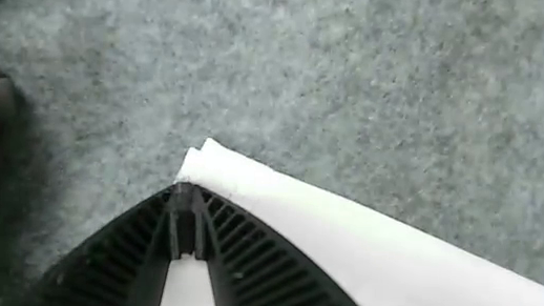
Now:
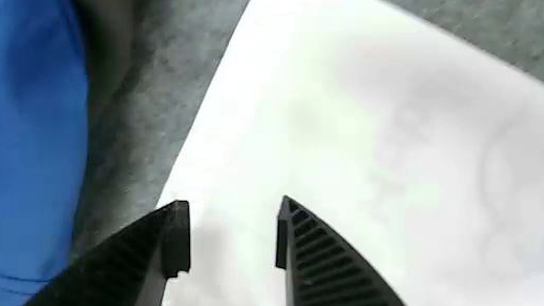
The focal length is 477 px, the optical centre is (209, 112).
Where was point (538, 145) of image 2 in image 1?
out of view
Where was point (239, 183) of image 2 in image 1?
out of view
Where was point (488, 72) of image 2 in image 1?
[486, 278]
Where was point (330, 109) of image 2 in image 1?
out of view
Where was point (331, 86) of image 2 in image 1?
out of view
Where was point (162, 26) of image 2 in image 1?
[45, 239]
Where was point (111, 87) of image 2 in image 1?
out of view
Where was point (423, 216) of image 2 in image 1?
out of view
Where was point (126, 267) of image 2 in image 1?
on the gripper
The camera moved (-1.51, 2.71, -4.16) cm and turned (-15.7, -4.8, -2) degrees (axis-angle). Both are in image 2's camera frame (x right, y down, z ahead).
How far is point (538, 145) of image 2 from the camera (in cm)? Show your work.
Same point in image 1: out of view, so can't triangulate
Depth ≈ 18.9 cm
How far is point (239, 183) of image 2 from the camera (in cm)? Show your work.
Same point in image 1: out of view, so can't triangulate
Depth ≈ 19.7 cm
